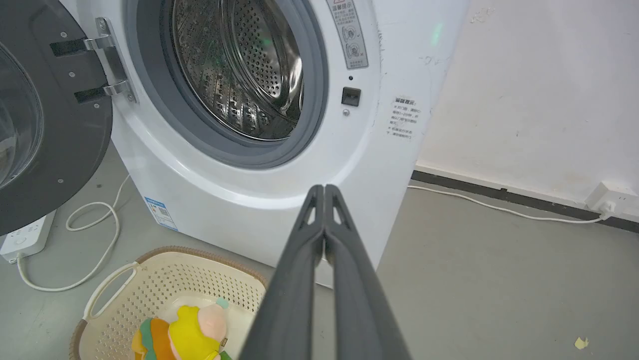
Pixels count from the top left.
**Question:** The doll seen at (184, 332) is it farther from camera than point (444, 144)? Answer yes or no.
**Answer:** No

